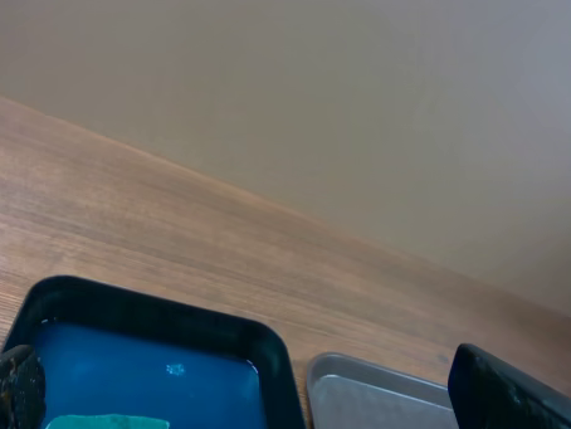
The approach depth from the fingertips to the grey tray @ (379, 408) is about 182 millimeters.
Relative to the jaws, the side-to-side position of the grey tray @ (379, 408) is 118 millimeters to the right.
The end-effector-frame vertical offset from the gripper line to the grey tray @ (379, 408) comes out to 236 millimeters down.
